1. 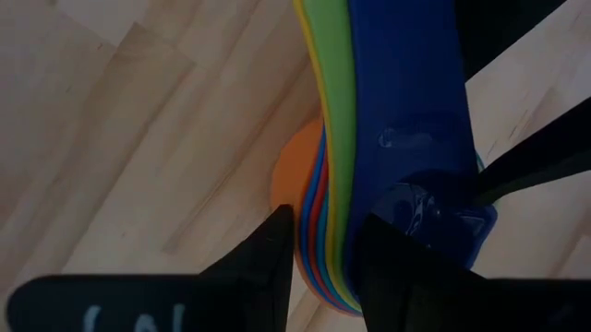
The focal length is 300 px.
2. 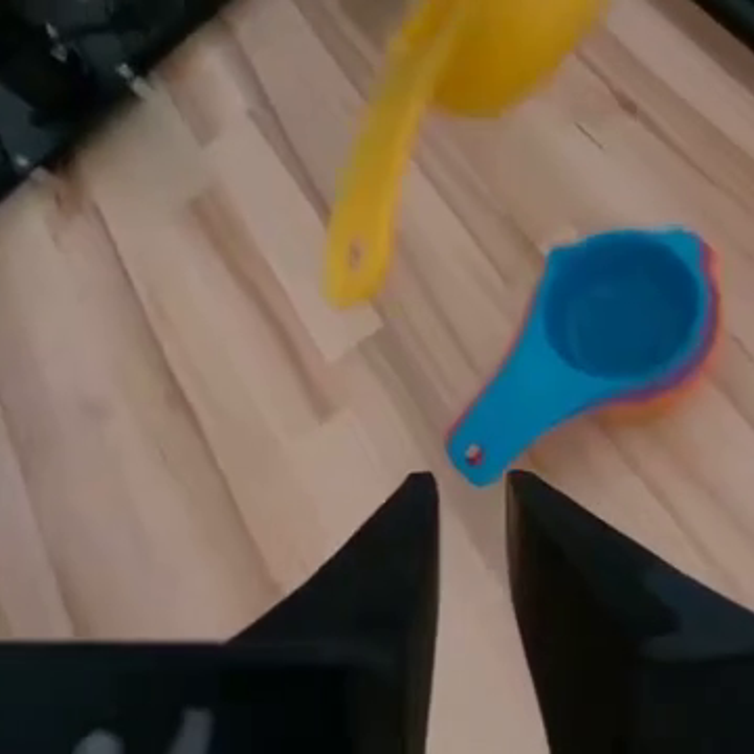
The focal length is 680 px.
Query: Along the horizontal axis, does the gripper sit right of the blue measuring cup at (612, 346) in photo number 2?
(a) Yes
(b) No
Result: (b) No
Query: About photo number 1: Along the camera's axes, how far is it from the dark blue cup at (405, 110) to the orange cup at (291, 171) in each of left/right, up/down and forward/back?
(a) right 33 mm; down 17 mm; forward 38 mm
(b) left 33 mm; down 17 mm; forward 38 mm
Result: (b) left 33 mm; down 17 mm; forward 38 mm
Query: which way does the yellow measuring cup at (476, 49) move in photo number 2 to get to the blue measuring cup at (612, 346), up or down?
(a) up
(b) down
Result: (b) down
